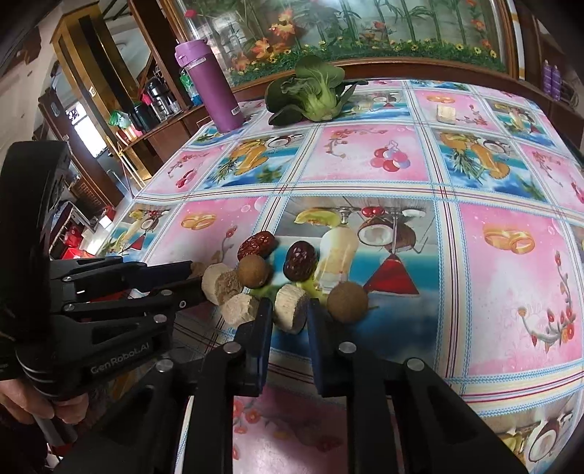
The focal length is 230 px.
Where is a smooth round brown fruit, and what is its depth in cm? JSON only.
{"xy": [347, 302], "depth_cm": 10.8}
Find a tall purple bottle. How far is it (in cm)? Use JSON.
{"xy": [205, 78], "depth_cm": 31.1}
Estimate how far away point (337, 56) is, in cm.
80.9
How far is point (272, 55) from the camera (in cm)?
87.3
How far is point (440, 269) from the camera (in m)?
0.116
